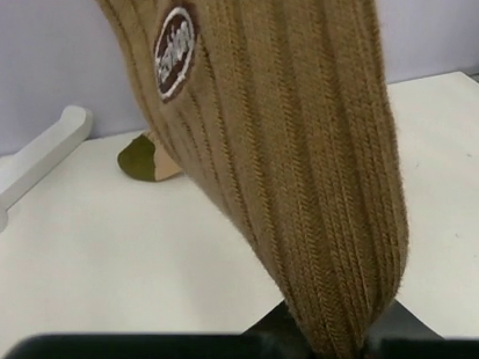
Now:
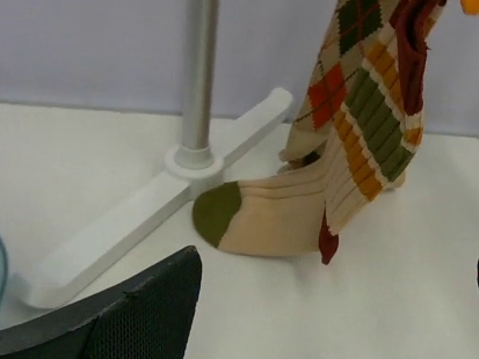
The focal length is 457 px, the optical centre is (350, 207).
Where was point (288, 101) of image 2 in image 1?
[82, 117]
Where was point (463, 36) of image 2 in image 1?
hidden
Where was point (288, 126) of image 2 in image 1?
[90, 144]
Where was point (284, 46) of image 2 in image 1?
[52, 63]
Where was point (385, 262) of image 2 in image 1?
[186, 253]
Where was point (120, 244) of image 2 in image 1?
out of view
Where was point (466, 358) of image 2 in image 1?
hidden
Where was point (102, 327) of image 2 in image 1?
on the gripper
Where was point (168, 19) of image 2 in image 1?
out of view
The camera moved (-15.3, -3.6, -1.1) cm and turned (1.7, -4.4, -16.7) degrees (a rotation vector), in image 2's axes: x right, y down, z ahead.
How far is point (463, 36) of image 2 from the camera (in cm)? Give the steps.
In image 1: hidden, so can't triangulate
Depth ≈ 56.9 cm
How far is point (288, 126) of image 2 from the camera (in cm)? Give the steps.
In image 1: (90, 144)
Lens distortion: small
Without the rotation = (90, 144) rotated by (-1.7, 4.4, 16.7) degrees = (161, 96)
Shift in x = 161 − 288 = -127 px
Pixels from centre = 161 − 350 = -189 px
Depth = (focal length × move right − pixels from centre × move ahead) ÷ shift = (457 × (-15.3) − (-189) × (-1.1)) ÷ (-127) = (-6992.1 − 207.9) ÷ (-127) = -7200 ÷ (-127) = 56.7 cm
